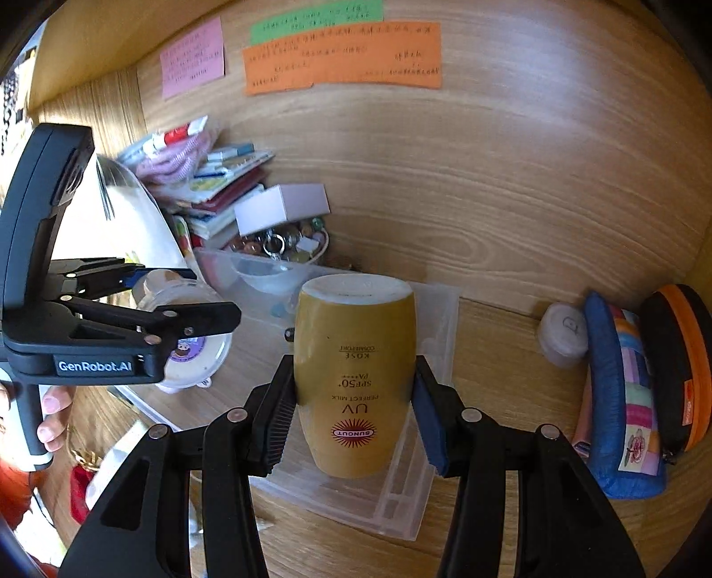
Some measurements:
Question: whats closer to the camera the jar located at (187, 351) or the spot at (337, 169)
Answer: the jar located at (187, 351)

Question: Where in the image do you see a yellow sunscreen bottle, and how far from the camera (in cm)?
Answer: (353, 368), 8.7 centimetres

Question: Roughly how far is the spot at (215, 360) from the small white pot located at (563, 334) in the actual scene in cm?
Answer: roughly 29.9 centimetres

